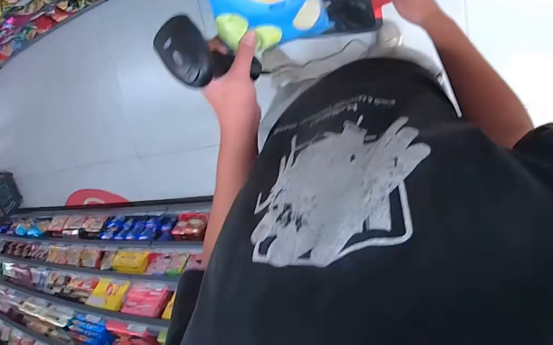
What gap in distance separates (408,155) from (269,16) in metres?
0.238

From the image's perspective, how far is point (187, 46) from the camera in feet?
1.172

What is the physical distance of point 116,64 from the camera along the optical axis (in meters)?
1.567

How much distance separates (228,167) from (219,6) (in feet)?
0.681

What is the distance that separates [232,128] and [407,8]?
34.1cm

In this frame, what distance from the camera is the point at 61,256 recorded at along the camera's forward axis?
172.1 cm

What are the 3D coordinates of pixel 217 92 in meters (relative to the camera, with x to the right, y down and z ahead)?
(-0.076, -0.100, 0.409)

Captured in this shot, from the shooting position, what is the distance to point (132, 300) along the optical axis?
1.300 m

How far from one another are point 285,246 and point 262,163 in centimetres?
15.0

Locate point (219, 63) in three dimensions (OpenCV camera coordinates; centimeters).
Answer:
(-7.6, -14.1, 41.5)

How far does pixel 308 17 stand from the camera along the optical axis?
39.4 centimetres

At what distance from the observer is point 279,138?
414 mm

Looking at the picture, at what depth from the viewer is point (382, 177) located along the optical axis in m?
0.254

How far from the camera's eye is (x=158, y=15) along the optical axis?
1.386 meters

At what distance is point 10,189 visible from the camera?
1.978 m

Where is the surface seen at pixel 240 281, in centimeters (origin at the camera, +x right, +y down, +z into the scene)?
(-3.0, 8.7, 25.4)
